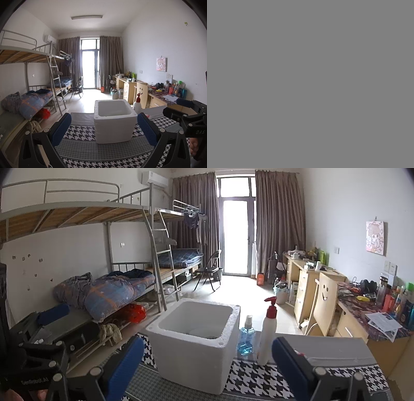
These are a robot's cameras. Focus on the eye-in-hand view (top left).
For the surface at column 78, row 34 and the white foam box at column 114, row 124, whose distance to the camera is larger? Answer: the surface at column 78, row 34
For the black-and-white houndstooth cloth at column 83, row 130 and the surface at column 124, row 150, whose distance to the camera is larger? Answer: the black-and-white houndstooth cloth at column 83, row 130
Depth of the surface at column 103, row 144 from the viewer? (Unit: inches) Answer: 12.2 inches
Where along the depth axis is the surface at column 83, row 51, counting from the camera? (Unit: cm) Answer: 353.7 centimeters
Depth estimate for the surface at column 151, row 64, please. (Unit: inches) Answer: 65.9 inches
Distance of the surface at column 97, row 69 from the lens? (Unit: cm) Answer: 383.7 centimeters
